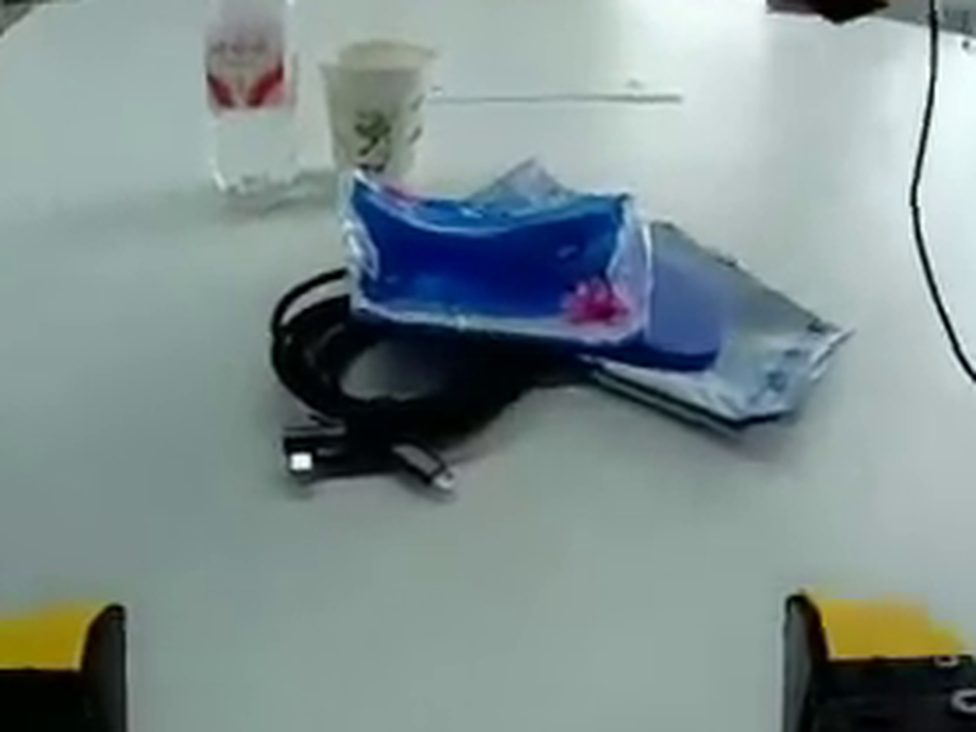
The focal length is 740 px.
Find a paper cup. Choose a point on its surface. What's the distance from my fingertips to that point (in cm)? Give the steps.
Where the fingertips would meet: at (440, 569), depth ≈ 12.4 cm
Paper cup: at (379, 78), depth ≈ 40.9 cm
Forward = object depth - fingertip depth = 40.9 - 12.4 = 28.5 cm
Right of the fingertips ≈ -4.1 cm
Down from the fingertips ≈ -16.8 cm
Total distance = √(forward² + right² + down²) = √(28.5² + (-4.1)² + (-16.8)²) = 33.3 cm
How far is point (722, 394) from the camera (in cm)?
29.7
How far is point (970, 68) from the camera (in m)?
1.06
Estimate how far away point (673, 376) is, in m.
0.30
